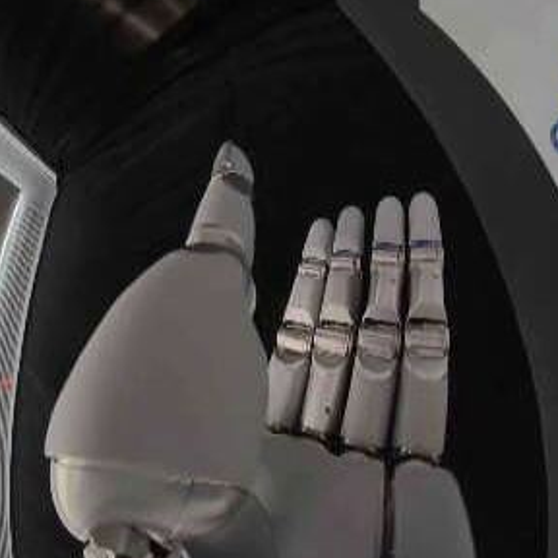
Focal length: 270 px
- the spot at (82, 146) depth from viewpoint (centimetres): 116.1
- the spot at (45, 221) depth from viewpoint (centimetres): 113.7
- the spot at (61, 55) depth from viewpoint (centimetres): 76.0
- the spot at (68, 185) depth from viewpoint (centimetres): 116.3
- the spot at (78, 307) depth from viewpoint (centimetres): 88.2
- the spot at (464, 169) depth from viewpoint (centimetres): 29.7
